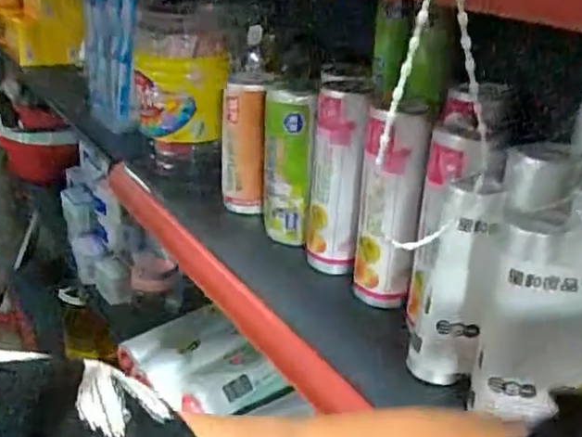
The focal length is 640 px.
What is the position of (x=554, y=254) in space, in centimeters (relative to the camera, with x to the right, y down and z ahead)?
(17.5, 2.4, 43.4)

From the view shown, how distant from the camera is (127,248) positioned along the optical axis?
1447mm

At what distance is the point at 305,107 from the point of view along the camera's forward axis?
27.43 inches

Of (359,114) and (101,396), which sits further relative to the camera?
(359,114)

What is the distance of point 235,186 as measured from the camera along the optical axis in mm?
848

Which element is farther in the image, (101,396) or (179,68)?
(179,68)

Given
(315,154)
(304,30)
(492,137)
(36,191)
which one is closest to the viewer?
(492,137)

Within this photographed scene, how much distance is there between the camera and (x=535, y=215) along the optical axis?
0.45 meters

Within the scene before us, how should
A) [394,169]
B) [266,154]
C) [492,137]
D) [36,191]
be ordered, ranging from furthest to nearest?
[36,191] → [266,154] → [394,169] → [492,137]

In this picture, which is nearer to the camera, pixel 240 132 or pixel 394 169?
pixel 394 169

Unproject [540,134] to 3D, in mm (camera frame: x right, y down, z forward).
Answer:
(199, -67, 519)

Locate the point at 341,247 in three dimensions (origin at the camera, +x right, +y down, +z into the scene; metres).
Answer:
(0.054, 0.031, 0.697)

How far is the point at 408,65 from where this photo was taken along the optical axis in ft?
1.06

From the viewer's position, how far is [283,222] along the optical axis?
78.3cm

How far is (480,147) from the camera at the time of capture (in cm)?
51.6

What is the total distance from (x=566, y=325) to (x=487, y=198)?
4.26 inches

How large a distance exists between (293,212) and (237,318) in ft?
0.49

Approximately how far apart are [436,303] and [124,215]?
99.0 centimetres

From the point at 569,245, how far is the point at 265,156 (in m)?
0.41

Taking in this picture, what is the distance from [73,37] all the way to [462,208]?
4.006 ft

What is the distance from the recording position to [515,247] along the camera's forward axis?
44.4cm

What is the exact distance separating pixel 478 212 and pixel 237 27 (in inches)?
22.16

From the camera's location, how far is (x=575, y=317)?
17.49 inches
